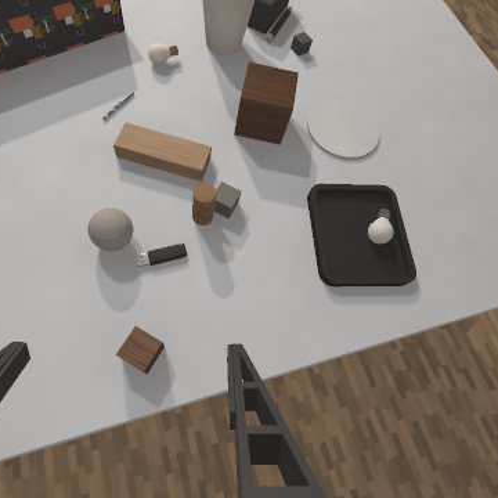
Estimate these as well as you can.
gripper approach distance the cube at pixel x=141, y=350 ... 0.132 meters.
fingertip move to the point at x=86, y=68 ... 0.138 meters to the left, 0.114 meters up, 0.412 meters forward.
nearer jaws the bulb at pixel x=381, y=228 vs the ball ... The ball.
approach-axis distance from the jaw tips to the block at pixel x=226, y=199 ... 0.253 meters.
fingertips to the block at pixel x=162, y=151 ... 0.299 meters.
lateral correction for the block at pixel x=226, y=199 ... Right.
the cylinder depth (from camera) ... 0.335 meters.
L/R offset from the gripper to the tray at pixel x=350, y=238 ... 0.181 meters to the right.
